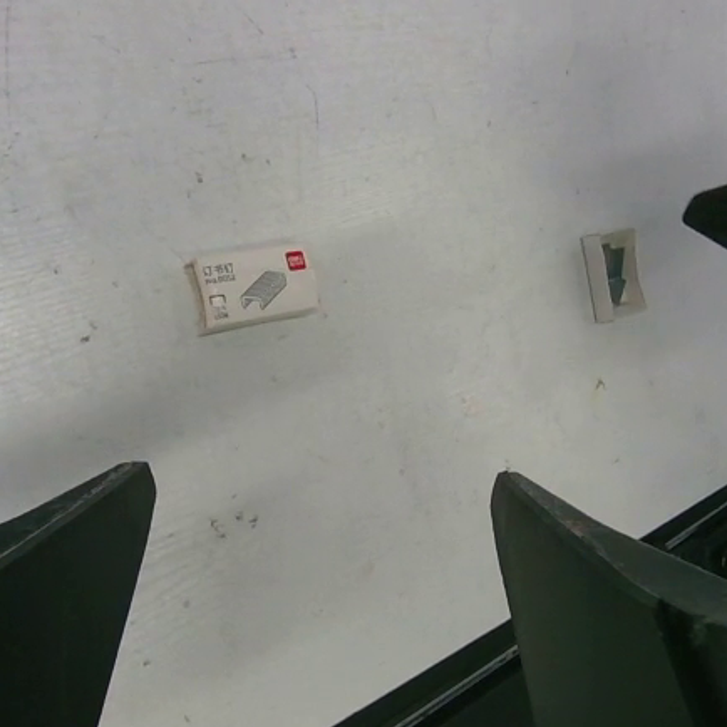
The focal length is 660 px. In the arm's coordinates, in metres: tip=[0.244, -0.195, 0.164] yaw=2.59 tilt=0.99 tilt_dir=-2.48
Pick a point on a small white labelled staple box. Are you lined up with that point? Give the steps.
Small white labelled staple box: pixel (262, 283)
Going straight down, the gripper lands at: (169, 452)
Gap right in the picture ≈ 0.034 m
Gap up in the picture ≈ 0.073 m
Picture right, in the arm's axes = (cos(yaw), sin(yaw)) = (cos(2.59), sin(2.59)) = (-0.852, 0.524)
Picture up, in the arm's axes = (-sin(yaw), cos(yaw)) = (-0.524, -0.852)
Move = gap right × picture right + gap up × picture up = 0.034 × (-0.852, 0.524) + 0.073 × (-0.524, -0.852) = (-0.067, -0.044) m
Target = tip + move = (0.244, -0.195) + (-0.067, -0.044) = (0.177, -0.239) m
Length of the move = √((-0.067)² + (-0.044)²) = 0.080 m
Lined up (within 0.02 m)? 0.080 ≥ 0.02, so no
